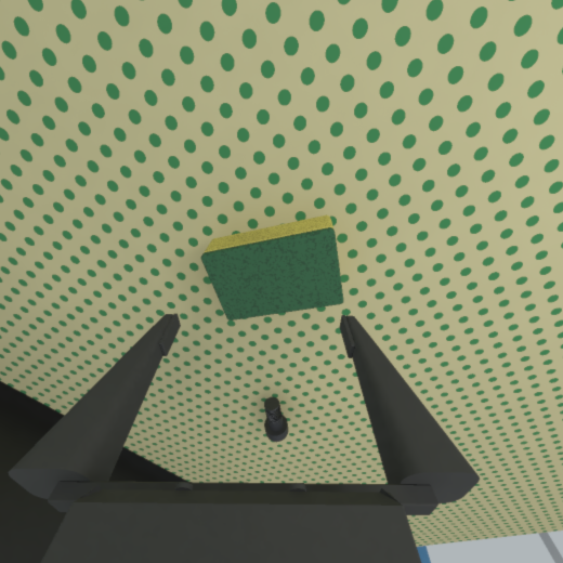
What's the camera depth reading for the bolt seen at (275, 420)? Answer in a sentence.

From the lens, the bolt seen at (275, 420) is about 327 millimeters away.

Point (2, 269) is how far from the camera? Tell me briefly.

The range from the camera to point (2, 269) is 253 millimeters.

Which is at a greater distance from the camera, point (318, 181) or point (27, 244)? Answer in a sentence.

In terms of distance to the camera, between point (318, 181) and point (27, 244) the larger belongs to point (27, 244).

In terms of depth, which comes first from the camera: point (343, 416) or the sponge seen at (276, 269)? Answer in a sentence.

Comparing how far point (343, 416) and the sponge seen at (276, 269) are from the camera, the nearer is the sponge seen at (276, 269).

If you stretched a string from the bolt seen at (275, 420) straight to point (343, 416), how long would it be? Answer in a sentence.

Between the bolt seen at (275, 420) and point (343, 416), the distance is 96 millimeters.

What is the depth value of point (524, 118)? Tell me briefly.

From the lens, point (524, 118) is about 174 millimeters away.

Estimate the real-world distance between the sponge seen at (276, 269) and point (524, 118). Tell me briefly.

Straight-line distance, the sponge seen at (276, 269) to point (524, 118): 185 millimeters.

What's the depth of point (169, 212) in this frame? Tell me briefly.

Measured from the camera, point (169, 212) is 216 millimeters away.

